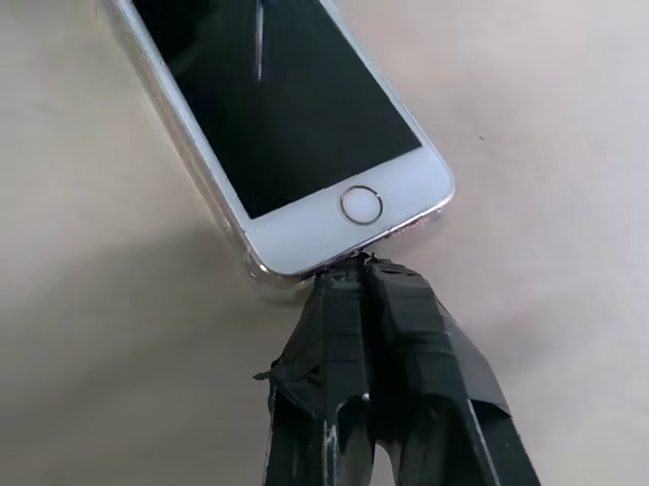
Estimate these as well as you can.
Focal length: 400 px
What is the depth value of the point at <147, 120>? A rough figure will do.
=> 0.10 m
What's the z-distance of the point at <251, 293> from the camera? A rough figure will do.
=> 0.10 m
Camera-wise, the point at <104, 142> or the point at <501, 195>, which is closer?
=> the point at <104, 142>
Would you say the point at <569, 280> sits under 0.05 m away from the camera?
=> no
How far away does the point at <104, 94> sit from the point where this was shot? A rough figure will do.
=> 0.10 m
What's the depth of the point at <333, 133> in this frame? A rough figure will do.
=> 0.10 m
